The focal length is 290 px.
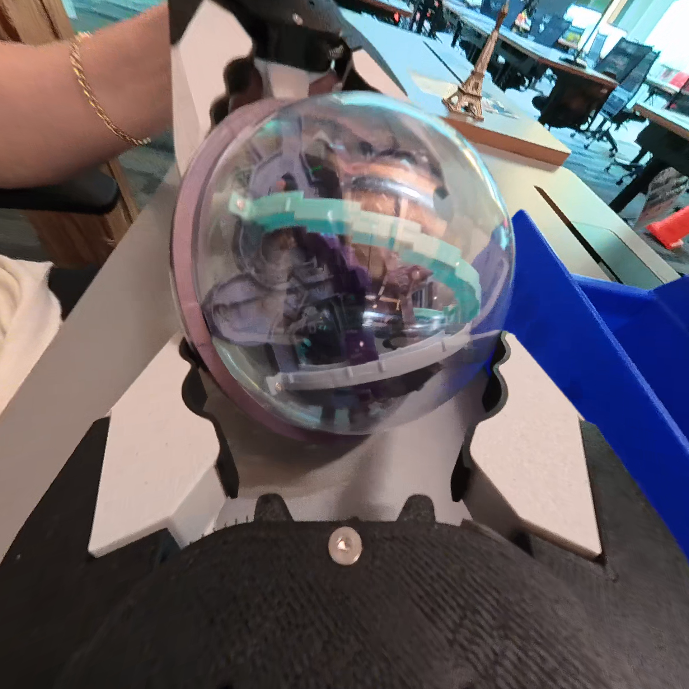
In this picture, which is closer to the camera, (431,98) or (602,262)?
(602,262)

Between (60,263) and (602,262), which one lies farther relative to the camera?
(60,263)

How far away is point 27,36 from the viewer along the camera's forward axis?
0.478 meters

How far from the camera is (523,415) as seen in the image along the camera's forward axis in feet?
0.262

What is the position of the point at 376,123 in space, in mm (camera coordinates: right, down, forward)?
(12, -80, 105)

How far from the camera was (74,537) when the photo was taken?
2.13 inches

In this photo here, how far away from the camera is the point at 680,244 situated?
2655 millimetres

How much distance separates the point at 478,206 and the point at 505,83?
4294mm

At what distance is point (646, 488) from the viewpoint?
0.127 metres

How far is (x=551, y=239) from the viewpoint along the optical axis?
441mm

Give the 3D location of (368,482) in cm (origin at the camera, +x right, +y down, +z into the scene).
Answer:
(1.5, 8.4, 17.7)

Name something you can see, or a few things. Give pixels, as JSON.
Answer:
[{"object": "gold chain", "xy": [94, 102]}]

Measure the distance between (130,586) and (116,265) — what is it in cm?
25.2

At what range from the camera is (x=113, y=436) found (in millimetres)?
73

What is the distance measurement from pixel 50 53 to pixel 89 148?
0.062m

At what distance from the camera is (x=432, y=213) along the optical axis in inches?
3.97

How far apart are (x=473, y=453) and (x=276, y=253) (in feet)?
0.276

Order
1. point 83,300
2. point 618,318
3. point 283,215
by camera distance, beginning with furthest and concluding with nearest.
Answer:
point 618,318 → point 83,300 → point 283,215
